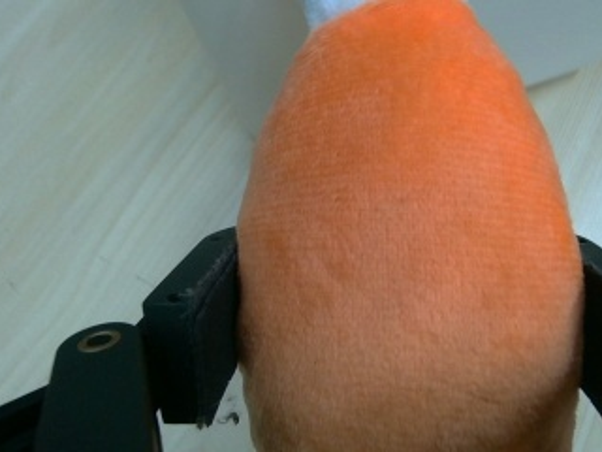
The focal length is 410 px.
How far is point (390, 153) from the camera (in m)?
0.066
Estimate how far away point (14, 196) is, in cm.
24.9
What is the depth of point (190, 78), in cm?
27.2
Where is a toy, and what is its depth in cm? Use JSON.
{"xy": [409, 234], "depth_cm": 6.4}
